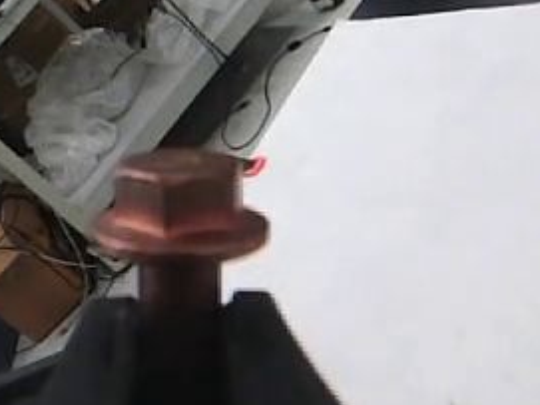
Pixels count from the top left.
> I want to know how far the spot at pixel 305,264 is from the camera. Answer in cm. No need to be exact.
64 cm.
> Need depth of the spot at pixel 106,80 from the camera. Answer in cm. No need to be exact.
230 cm.
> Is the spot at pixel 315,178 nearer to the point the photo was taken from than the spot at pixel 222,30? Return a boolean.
True
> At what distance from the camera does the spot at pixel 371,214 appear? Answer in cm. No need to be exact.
63 cm.
